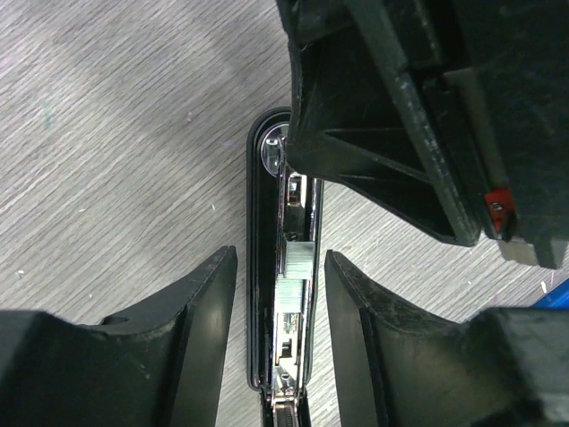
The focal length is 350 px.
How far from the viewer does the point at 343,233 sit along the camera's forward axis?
0.200 metres

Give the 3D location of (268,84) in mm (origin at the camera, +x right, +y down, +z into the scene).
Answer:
(-8, -67, 182)

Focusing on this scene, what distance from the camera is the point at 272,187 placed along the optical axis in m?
0.180

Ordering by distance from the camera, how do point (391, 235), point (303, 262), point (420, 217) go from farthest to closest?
point (391, 235) → point (303, 262) → point (420, 217)

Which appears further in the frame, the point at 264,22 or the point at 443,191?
the point at 264,22

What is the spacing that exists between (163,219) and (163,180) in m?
0.021

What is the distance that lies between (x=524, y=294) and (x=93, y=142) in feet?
0.886

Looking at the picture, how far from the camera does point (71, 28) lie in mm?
165

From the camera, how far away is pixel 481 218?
0.076 m

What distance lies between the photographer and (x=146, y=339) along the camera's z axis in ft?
0.170

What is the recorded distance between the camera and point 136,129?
0.176m

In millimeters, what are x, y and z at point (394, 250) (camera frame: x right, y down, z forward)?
(65, 22, 206)

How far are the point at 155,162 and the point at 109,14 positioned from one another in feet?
0.238

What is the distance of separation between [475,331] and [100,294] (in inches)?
7.50

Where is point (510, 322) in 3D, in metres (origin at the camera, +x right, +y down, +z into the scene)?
(0.022, 0.011, 0.034)

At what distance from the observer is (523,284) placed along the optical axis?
0.223 metres

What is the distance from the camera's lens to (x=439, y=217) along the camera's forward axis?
0.092 meters

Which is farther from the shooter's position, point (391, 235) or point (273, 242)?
point (391, 235)

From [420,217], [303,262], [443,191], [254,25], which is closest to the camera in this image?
[443,191]

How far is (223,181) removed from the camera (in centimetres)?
18.6

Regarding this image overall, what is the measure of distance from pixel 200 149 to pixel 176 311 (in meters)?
0.117

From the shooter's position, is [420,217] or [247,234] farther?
[247,234]

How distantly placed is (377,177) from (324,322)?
0.120 meters
